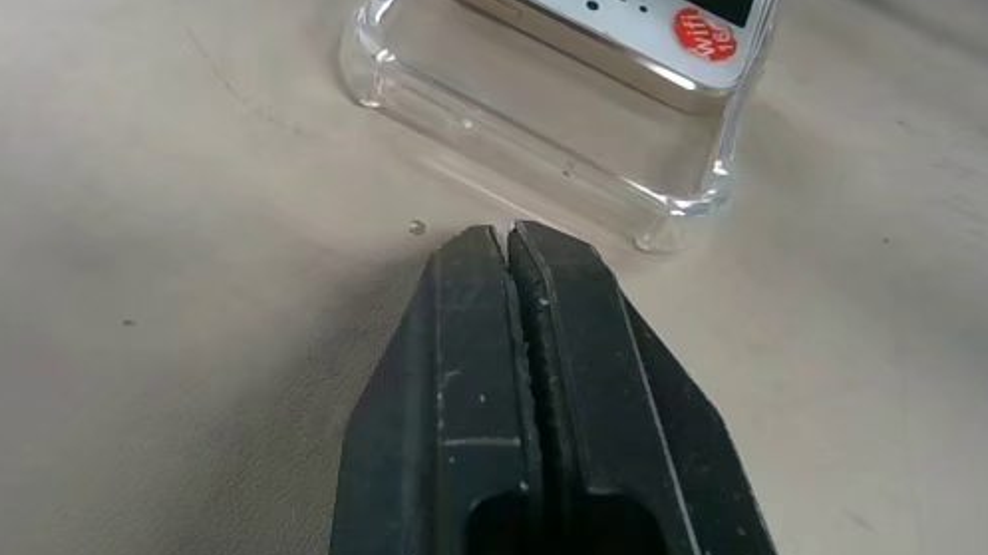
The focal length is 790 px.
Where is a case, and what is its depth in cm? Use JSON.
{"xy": [567, 146], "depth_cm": 11.7}
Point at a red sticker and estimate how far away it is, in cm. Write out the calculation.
Pixel: (700, 36)
Edges: (674, 18), (732, 56)
Size in the image = √((732 − 674)² + (56 − 18)²) = 69 px
True size ≈ 1.1 cm
Depth = focal length × true size / size in the image = 790 × 1.1 / 69 = 12.6 cm
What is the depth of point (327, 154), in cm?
11.0
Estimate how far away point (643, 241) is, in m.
0.115
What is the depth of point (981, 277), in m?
0.125
